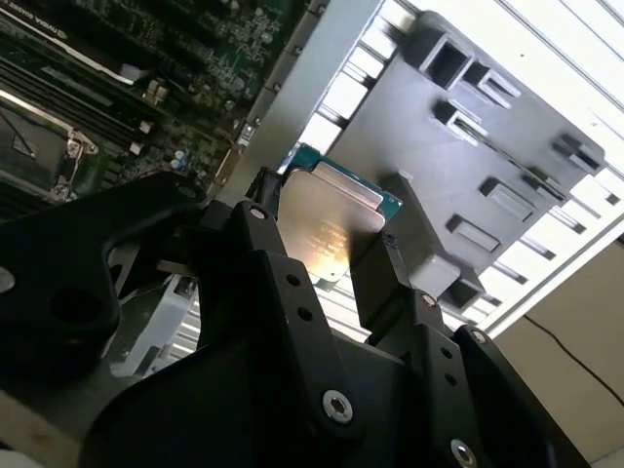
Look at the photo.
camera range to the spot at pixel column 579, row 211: 39cm
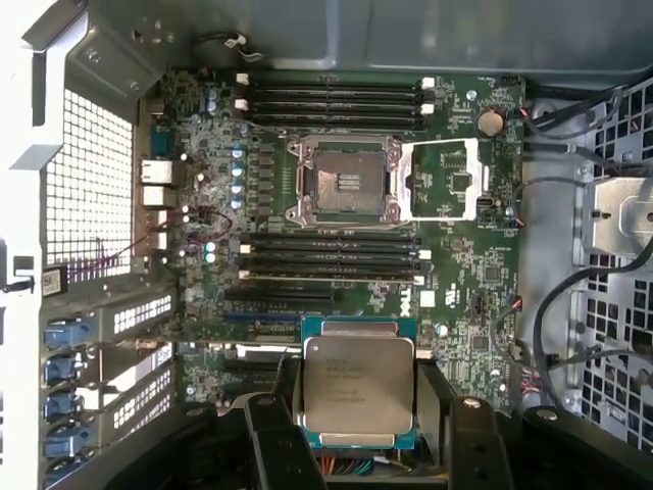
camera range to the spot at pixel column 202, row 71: 32cm
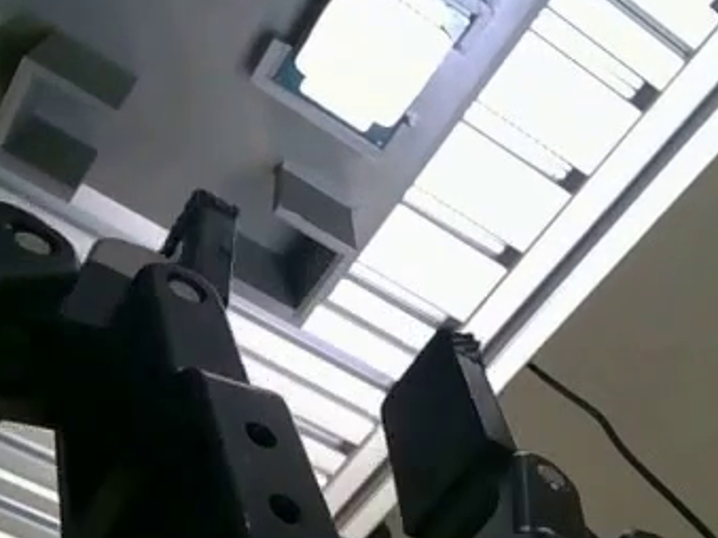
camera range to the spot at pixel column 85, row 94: 26cm
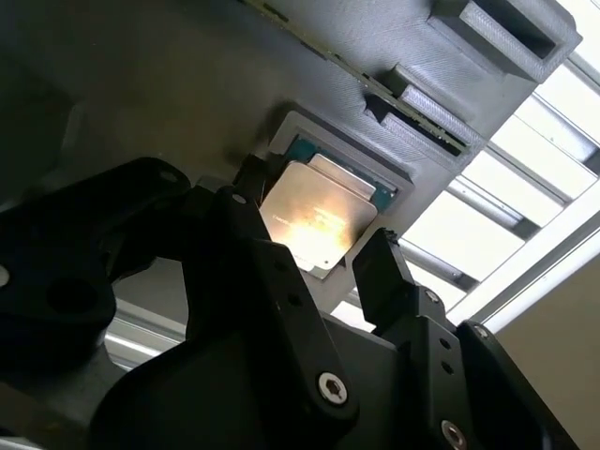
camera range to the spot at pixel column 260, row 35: 13cm
